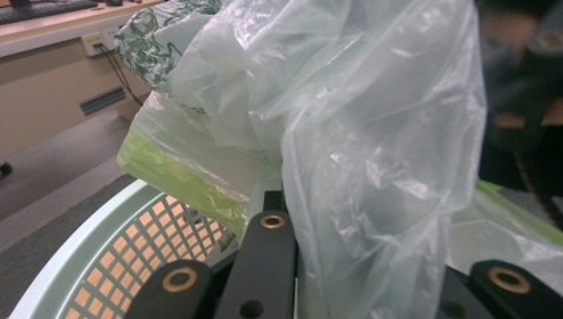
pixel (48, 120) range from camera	121.9 cm
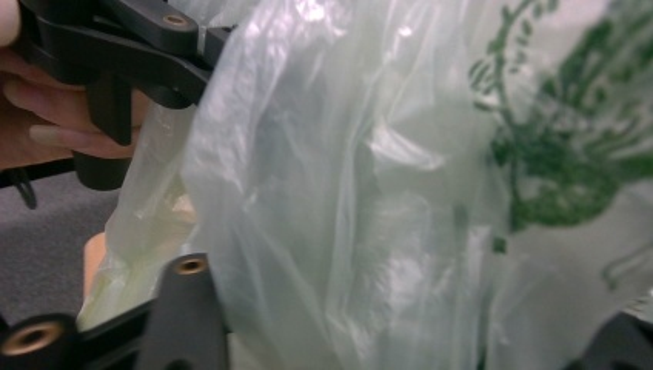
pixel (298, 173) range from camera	6.3 cm
